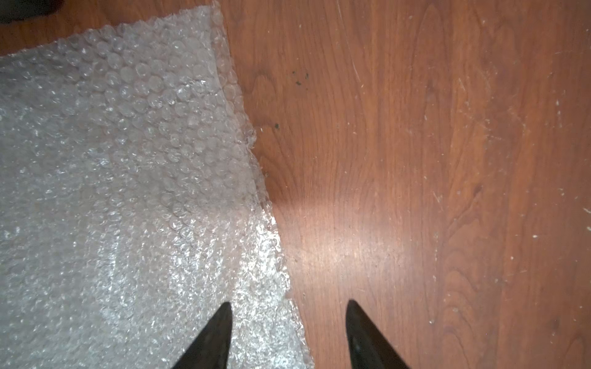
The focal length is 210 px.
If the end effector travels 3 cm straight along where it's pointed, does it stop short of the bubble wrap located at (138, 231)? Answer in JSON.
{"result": true}

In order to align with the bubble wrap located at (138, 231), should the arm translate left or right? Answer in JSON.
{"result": "left"}

